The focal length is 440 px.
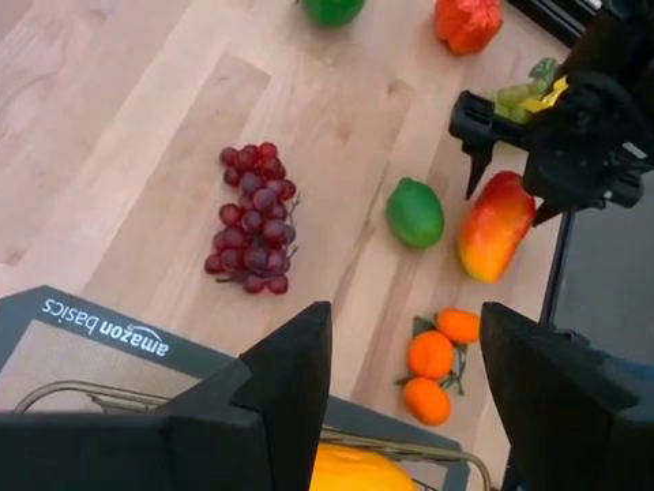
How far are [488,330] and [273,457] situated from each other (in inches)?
2.28

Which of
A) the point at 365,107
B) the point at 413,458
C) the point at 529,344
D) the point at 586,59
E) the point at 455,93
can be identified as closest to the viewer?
the point at 529,344

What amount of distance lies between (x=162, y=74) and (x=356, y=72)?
0.615 feet

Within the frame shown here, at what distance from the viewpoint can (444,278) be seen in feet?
1.466

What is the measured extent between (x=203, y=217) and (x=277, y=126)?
0.112 meters

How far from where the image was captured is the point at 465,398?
16.77 inches

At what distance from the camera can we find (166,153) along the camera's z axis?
387mm

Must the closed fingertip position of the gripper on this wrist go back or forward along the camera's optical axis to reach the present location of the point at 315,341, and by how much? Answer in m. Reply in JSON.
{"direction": "back", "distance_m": 0.024}

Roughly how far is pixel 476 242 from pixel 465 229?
18 mm

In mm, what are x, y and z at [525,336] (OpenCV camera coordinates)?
(38, 17, 81)

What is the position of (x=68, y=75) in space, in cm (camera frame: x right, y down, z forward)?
(-20.8, -13.8, 37.6)

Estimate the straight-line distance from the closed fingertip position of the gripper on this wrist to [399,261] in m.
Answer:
0.331

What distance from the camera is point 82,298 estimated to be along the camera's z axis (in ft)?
1.138

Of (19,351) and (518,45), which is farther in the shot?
(518,45)

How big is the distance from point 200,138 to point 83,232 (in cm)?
12.2

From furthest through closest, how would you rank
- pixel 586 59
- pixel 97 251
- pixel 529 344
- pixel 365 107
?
pixel 365 107 → pixel 97 251 → pixel 586 59 → pixel 529 344

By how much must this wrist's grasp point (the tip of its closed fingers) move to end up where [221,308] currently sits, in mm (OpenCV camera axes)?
(-107, 33, 267)

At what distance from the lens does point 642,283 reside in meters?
1.613

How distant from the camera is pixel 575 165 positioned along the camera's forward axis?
1.068 ft

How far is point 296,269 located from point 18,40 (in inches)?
11.24

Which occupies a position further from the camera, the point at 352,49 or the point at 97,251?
the point at 352,49

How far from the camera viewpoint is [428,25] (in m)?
0.506

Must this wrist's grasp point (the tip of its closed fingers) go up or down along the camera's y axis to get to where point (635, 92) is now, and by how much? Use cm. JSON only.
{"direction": "up", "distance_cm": 12.6}

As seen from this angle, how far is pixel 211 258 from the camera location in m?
0.368

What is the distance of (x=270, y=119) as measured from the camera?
1.387 feet

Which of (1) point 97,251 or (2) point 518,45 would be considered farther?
(2) point 518,45

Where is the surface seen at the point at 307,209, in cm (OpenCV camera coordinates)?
(-1.7, -3.4, 41.7)
